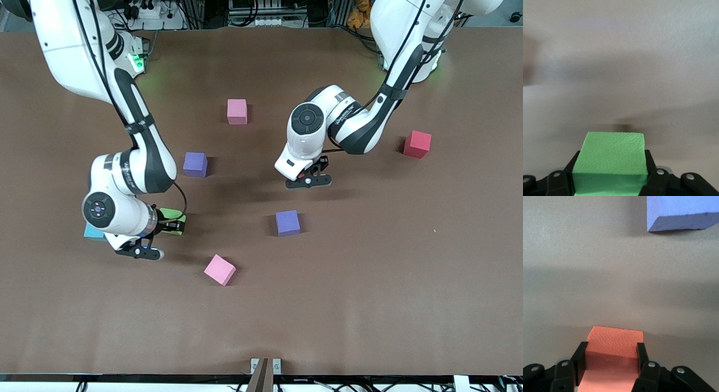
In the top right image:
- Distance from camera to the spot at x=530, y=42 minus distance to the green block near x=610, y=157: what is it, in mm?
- Around 70 mm.
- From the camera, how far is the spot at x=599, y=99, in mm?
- Around 205 mm.
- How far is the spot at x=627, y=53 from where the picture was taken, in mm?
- Around 185 mm.
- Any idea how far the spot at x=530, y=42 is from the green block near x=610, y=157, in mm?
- Around 170 mm.
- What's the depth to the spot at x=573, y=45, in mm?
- Around 190 mm.
